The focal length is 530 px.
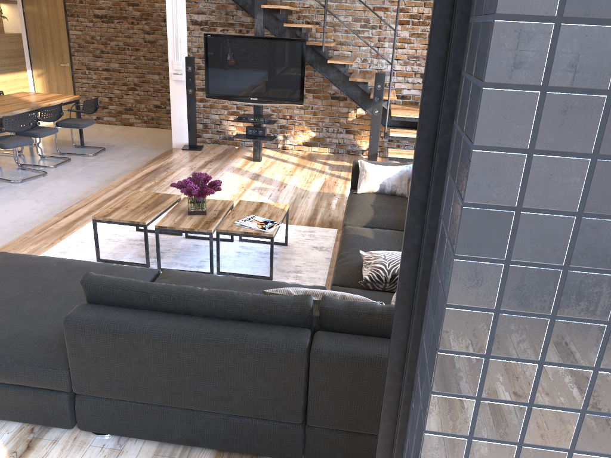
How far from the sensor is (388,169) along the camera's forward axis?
4437 mm

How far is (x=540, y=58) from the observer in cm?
41

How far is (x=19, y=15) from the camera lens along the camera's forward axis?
8981mm

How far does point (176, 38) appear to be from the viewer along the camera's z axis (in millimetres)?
7145

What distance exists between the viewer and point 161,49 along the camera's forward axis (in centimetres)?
896

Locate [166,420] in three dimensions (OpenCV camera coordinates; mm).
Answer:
(-568, 747, 2159)

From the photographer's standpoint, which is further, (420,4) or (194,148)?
(194,148)

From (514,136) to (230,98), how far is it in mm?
6269

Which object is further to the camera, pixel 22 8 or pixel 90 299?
pixel 22 8

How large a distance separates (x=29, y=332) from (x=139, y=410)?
627mm

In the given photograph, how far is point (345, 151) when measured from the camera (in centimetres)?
740

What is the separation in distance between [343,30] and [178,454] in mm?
5013

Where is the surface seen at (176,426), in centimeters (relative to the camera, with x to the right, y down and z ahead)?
(-53, 77, 216)

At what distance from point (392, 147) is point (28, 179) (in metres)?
4.63

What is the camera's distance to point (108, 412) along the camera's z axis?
2.19 meters

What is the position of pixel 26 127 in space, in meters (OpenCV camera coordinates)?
(-3.24, -1.28, 6.15)

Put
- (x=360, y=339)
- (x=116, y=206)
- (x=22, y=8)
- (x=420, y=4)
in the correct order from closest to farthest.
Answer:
(x=360, y=339), (x=116, y=206), (x=420, y=4), (x=22, y=8)

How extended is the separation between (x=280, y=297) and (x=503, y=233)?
1652 mm

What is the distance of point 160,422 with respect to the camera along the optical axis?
2166 millimetres

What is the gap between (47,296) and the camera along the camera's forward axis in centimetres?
261

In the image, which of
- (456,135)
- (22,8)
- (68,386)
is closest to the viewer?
(456,135)

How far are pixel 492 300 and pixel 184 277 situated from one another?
99.5 inches

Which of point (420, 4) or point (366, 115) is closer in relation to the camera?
point (420, 4)
